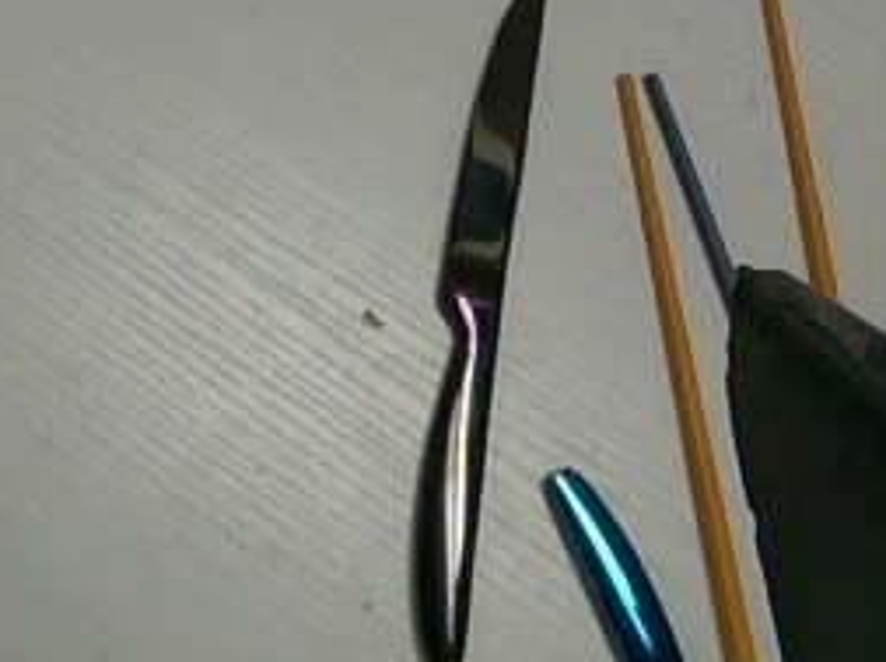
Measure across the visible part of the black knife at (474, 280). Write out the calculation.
Actual size ≈ 19.8 cm
Edge pixels: (428, 658), (508, 8)
Apparent size = √((508 - 428)² + (658 - 8)²) = 655 px
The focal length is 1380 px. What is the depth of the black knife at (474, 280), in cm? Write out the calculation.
Depth = focal length × actual size / apparent size = 1380 × 19.8 / 655 = 41.7 cm
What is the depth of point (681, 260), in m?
0.43
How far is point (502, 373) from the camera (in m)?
0.41
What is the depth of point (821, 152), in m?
0.46
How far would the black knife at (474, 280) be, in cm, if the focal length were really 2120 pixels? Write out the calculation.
Depth = focal length × actual size / apparent size = 2120 × 19.8 / 655 = 64.1 cm
